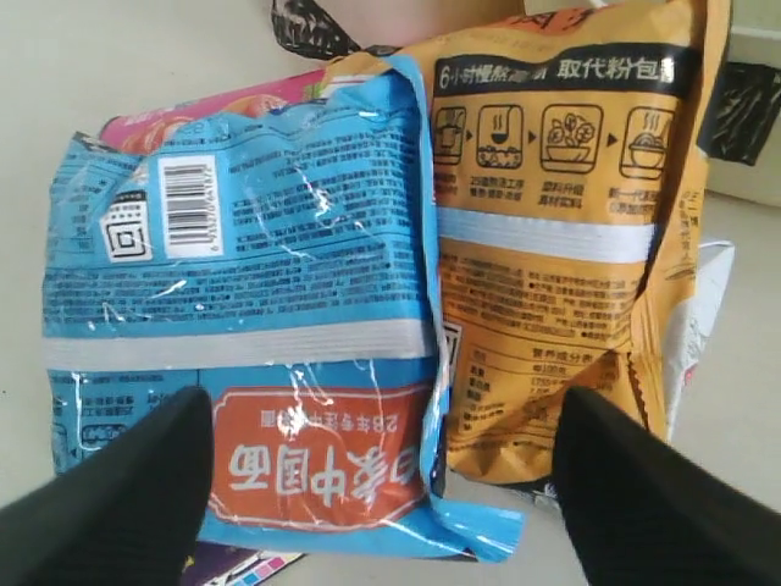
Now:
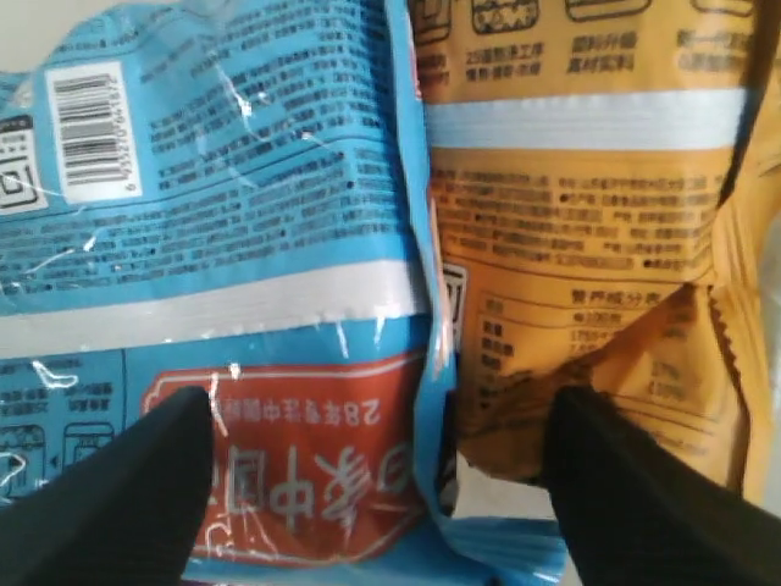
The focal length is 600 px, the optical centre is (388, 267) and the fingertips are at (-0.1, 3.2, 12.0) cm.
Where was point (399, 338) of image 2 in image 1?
[414, 373]
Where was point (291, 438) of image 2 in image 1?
[329, 440]
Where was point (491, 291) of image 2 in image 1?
[477, 344]
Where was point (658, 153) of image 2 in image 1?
[593, 263]
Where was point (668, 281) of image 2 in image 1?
[597, 347]
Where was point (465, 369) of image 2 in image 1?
[455, 399]
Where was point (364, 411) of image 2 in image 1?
[386, 422]
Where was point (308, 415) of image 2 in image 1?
[344, 424]
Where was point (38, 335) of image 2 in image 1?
[132, 355]
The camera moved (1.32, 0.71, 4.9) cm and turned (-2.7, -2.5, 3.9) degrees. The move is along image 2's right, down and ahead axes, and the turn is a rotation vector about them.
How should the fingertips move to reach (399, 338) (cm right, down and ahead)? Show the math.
In image 1: (414, 373)
Lens distortion: small
With the camera's turn undone = (414, 373) rotated by (2.7, 2.5, -3.9) degrees = (446, 341)
Parallax in x = 446 - 399 = 47 px
Pixels from centre = 446 - 388 = 58 px
Depth = (focal length * move right - pixels from centre * move ahead) / parallax = (600 * 1.32 - 58 * 4.9) / 47 = (792 - 284.2) / 47 = 507.8 / 47 = 10.8 cm
Right of the camera = (x - centre x) * depth / focal length = (399 - 388) * 10.8 / 600 = 0.2 cm
Down from the camera = (y - centre y) * depth / focal length = (338 - 267) * 10.8 / 600 = 1.3 cm
Offset = (right, down, depth) - fingertips = (0.2, 1.3, 10.8) - (-0.1, 3.2, 12.0) = (0.3, -1.9, -1.2) cm
Is that point where the fingertips would close? no
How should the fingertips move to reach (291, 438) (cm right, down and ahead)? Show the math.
In image 1: (329, 440)
Lens distortion: small
With the camera's turn undone = (329, 440) rotated by (2.7, 2.5, -3.9) degrees = (367, 412)
Parallax in x = 367 - 291 = 76 px
Pixels from centre = 367 - 388 = -21 px
Depth = (focal length * move right - pixels from centre * move ahead) / parallax = (600 * 1.32 - (-21) * 4.9) / 76 = (792 - (-102.9)) / 76 = 894.9 / 76 = 11.8 cm
Right of the camera = (x - centre x) * depth / focal length = (291 - 388) * 11.8 / 600 = -1.9 cm
Down from the camera = (y - centre y) * depth / focal length = (438 - 267) * 11.8 / 600 = 3.4 cm
Offset = (right, down, depth) - fingertips = (-1.9, 3.4, 11.8) - (-0.1, 3.2, 12.0) = (-1.8, 0.2, -0.2) cm
Is that point where the fingertips would close? yes
